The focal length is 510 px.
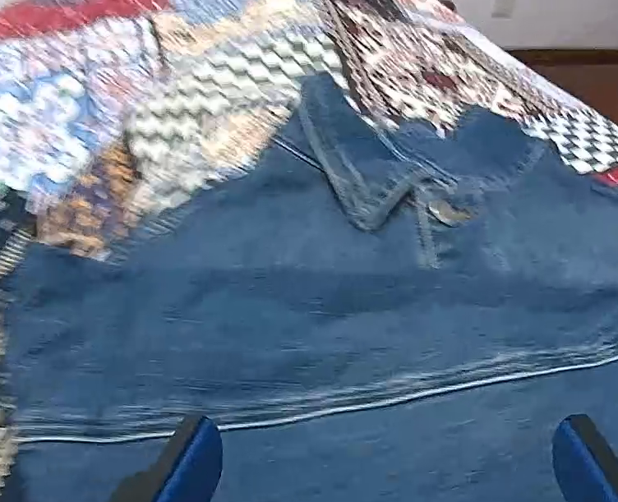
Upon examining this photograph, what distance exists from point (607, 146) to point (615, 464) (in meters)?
0.408

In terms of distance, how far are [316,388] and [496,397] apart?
0.079 metres

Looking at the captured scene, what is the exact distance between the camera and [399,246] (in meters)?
0.260

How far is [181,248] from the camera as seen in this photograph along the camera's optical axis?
0.260m

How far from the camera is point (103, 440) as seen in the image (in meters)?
0.192

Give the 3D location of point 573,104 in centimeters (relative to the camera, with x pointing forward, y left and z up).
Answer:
(47.4, -27.6, 16.3)

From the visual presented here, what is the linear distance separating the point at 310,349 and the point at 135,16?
0.467 metres

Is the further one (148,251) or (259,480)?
(148,251)

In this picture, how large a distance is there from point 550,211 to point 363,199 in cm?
11.9

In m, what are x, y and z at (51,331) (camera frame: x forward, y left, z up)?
(0.215, 0.123, -0.035)

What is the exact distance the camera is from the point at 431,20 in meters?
0.598

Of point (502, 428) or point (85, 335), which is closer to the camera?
point (502, 428)

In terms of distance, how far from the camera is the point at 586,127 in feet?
1.409

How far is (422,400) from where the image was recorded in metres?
0.204

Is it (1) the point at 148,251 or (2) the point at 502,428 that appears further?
(1) the point at 148,251

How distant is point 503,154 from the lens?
0.318 meters

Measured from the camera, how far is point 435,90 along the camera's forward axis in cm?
46.5

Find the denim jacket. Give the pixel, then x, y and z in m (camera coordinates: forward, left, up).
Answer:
(387, 320), at (0.233, -0.036, -0.032)
